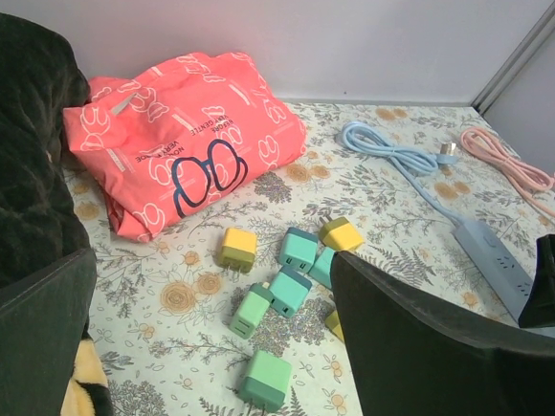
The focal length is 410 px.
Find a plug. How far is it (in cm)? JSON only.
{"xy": [341, 236], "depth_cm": 53.5}
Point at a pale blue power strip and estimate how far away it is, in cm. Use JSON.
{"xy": [503, 273], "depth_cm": 55.5}
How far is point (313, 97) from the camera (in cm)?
79.3
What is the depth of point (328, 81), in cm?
77.9
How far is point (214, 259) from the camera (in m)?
0.505
